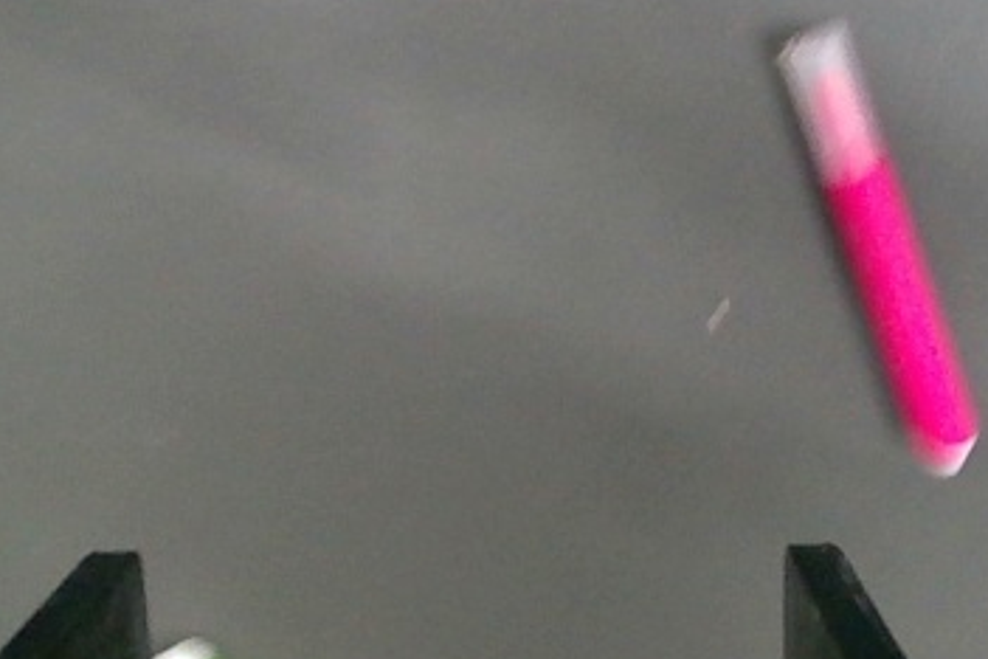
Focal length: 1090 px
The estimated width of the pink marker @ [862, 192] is 0.019 metres.
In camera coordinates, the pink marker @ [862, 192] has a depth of 0.282 metres.
